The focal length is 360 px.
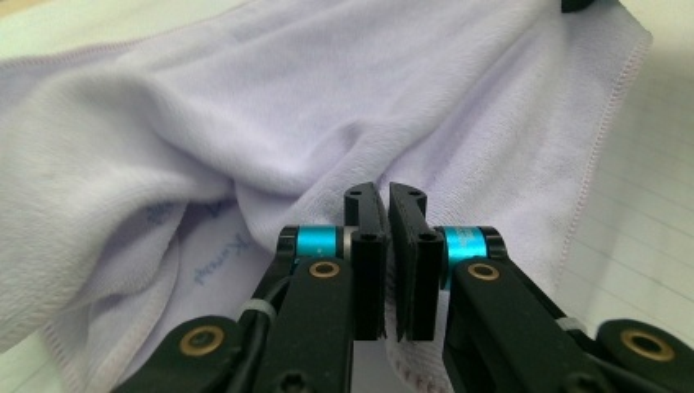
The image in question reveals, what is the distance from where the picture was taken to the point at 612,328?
0.058 metres

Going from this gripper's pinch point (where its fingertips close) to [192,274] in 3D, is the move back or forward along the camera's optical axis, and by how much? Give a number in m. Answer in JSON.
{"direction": "forward", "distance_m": 0.034}

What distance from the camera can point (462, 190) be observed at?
130 mm

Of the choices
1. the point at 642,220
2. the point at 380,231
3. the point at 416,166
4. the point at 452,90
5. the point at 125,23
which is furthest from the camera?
the point at 125,23

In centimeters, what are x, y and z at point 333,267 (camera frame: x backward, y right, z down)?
(-7.3, -0.3, 1.5)

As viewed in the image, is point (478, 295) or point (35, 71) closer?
point (478, 295)

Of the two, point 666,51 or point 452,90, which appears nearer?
point 452,90

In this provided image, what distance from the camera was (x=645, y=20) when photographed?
31.5cm

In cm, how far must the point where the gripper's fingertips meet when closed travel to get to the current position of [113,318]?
9.7

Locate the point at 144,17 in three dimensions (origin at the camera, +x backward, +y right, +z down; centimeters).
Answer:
(-27.9, -16.0, -14.2)

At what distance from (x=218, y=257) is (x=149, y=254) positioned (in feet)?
0.102

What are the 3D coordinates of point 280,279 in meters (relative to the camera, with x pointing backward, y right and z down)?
(-0.076, -0.014, 0.018)

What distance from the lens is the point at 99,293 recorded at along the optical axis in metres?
0.116

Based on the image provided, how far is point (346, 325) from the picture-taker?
0.057 metres

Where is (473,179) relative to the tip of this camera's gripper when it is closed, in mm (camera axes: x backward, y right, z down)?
(-21, 38, -14)

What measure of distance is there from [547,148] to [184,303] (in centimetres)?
16.8

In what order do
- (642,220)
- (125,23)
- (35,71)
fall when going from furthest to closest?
(125,23) > (35,71) > (642,220)

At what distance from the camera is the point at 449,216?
0.121 metres

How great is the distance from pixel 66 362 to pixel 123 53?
204mm

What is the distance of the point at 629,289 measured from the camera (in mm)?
162

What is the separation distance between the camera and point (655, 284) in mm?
164

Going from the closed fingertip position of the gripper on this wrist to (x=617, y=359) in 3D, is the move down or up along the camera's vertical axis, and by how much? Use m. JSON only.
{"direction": "down", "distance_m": 0.017}

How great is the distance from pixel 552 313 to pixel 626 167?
0.194m

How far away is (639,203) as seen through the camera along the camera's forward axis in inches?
7.57

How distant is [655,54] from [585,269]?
0.231 meters

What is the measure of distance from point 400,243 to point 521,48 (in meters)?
0.148

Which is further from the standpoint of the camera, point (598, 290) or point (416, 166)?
point (598, 290)
